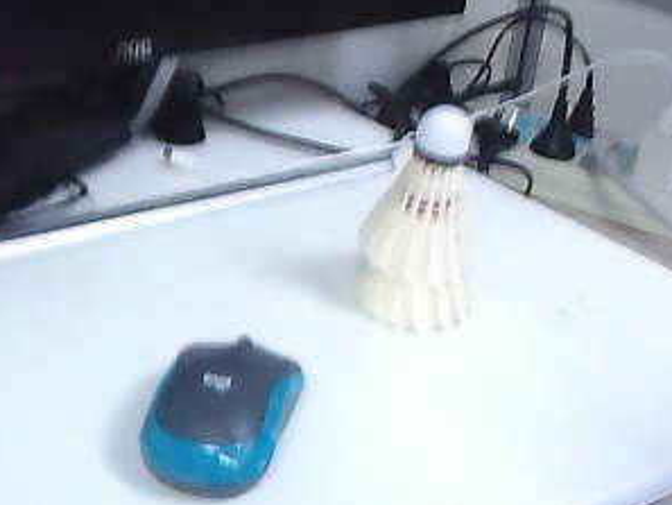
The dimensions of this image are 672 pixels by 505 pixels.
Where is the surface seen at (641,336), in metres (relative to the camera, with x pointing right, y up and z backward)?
(0.161, -0.044, -0.547)

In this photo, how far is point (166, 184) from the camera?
64.8cm

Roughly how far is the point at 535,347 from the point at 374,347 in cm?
8.3

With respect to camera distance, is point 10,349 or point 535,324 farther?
point 535,324

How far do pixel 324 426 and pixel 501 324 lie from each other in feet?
0.443

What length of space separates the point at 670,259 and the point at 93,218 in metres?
0.419

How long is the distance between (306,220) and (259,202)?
3.6 cm

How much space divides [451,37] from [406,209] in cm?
44.8

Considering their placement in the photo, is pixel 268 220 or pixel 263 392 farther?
pixel 268 220

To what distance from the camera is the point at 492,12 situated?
939 mm

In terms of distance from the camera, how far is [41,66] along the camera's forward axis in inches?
22.55

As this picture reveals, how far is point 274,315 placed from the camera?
0.527 meters

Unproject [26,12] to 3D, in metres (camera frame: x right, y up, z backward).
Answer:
(-0.167, 0.129, -0.552)

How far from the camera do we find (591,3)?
92.5 centimetres

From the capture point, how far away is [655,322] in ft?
1.839

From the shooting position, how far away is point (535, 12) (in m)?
0.901

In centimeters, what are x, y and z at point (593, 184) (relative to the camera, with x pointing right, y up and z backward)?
(19.8, 5.2, -80.0)

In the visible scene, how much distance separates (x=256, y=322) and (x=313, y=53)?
369 mm

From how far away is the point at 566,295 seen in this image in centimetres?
57.6

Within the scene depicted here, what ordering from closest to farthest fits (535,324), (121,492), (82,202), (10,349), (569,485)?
(121,492) < (569,485) < (10,349) < (535,324) < (82,202)

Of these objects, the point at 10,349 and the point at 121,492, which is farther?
the point at 10,349

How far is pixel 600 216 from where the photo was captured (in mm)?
802

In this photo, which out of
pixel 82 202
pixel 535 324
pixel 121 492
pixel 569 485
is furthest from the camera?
pixel 82 202
